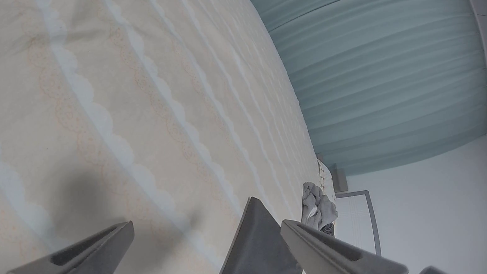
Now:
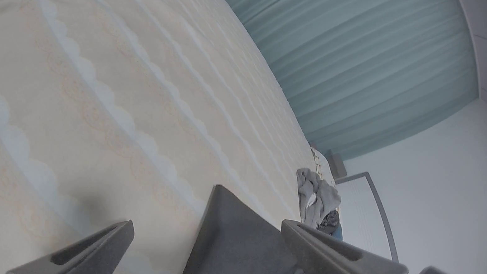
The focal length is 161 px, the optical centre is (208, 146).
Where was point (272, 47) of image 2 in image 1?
[294, 59]
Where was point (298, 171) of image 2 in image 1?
[304, 184]
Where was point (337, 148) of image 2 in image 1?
[342, 162]
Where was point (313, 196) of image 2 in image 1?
[314, 208]
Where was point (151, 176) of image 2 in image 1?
[220, 194]
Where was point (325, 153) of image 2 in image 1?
[330, 166]
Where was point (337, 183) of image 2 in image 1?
[337, 197]
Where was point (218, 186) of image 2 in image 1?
[252, 198]
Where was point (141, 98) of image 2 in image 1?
[213, 135]
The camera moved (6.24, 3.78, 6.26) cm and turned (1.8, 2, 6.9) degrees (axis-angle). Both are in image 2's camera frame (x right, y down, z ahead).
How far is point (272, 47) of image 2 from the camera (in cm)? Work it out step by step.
Match in image 1: (294, 59)
Lens distortion: too large to triangulate
Estimated depth ≈ 119.2 cm
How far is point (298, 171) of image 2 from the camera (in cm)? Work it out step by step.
Match in image 1: (304, 184)
Lens distortion: too large to triangulate
Estimated depth ≈ 53.6 cm
